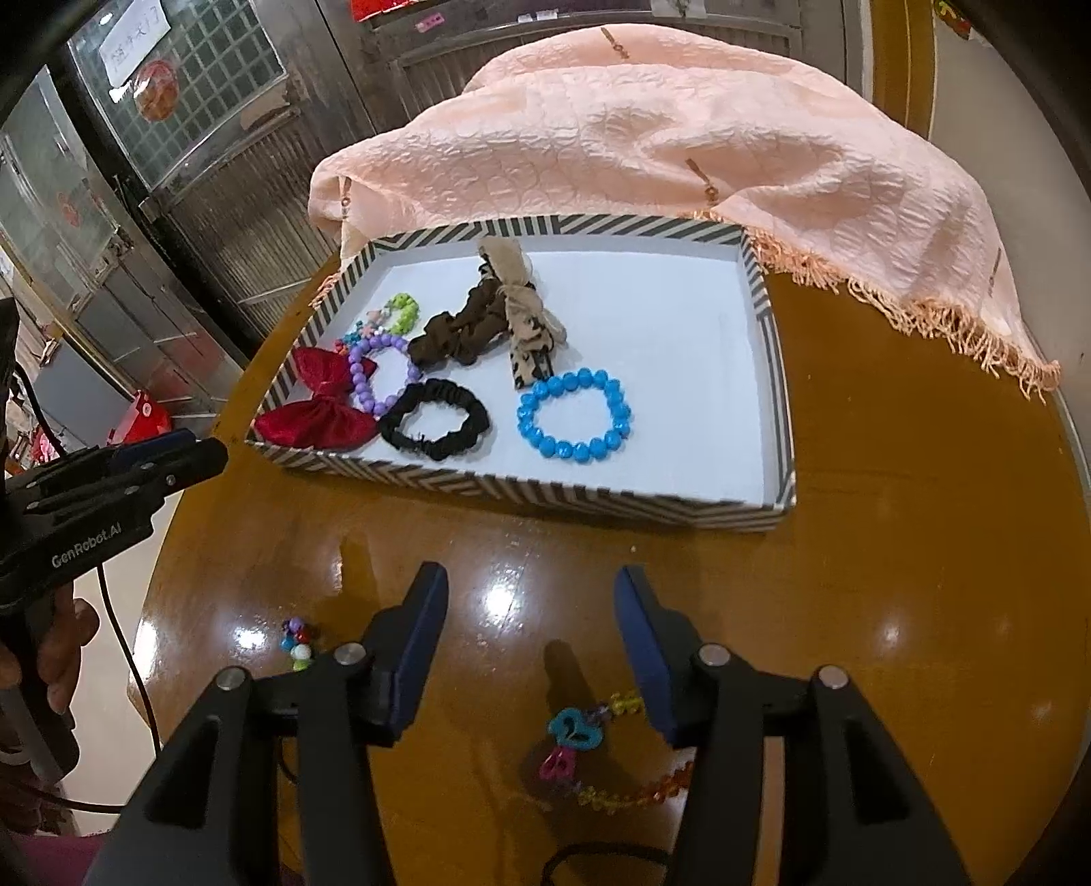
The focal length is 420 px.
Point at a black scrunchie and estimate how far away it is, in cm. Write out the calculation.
Pixel: (437, 389)
Edge pixels: (410, 451), (464, 388)
Apparent size = sqrt((464 - 410)^2 + (451 - 388)^2) = 83 px
Actual size: about 5.0 cm
Depth = focal length * actual size / apparent size = 420 * 5.0 / 83 = 25.3 cm
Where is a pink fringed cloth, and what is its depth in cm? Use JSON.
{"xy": [619, 118], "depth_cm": 27.2}
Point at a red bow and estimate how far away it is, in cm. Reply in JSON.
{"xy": [324, 422], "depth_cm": 25.0}
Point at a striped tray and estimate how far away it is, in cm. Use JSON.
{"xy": [665, 302], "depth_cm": 26.6}
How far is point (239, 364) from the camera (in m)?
1.176
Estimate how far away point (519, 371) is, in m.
0.251
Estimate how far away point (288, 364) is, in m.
0.277
